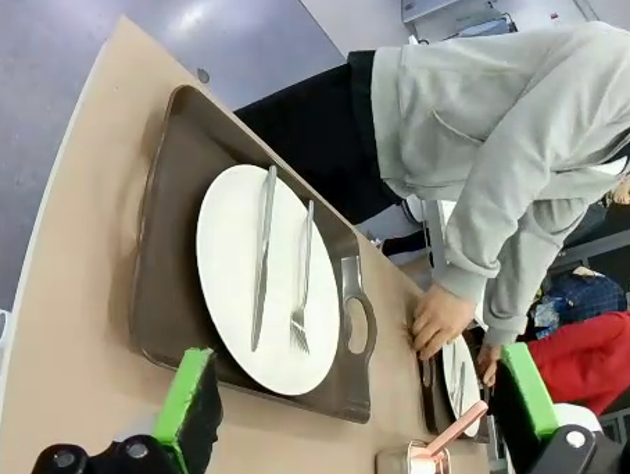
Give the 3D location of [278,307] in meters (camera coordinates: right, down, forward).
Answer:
(-0.041, 0.077, 0.547)

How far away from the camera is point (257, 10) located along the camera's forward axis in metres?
2.576

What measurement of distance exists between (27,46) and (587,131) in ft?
4.727

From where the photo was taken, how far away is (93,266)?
1.210 ft

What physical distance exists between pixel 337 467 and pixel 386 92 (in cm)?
63.2

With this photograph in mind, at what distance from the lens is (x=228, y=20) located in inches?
89.57

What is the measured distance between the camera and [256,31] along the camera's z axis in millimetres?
2500

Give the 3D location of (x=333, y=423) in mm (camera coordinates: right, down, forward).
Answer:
(21, 231, 597)

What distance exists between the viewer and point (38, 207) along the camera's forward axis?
1.193 meters

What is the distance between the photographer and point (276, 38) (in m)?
2.705

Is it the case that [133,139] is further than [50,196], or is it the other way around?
[133,139]

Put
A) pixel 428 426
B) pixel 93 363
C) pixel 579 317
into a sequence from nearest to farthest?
pixel 93 363, pixel 428 426, pixel 579 317

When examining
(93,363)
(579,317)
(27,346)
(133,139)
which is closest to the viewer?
(27,346)

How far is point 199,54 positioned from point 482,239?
5.389ft

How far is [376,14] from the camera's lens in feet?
14.743

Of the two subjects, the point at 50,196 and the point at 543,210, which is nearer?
the point at 50,196

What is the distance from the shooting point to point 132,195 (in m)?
0.425

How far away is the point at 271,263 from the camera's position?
0.555m

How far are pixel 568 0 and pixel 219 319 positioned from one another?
4626mm

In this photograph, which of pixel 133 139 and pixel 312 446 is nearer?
pixel 133 139

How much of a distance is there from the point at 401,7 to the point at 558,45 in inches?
202.21

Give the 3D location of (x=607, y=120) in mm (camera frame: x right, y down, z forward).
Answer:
(469, -186, 703)

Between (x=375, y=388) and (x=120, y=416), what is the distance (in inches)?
18.03
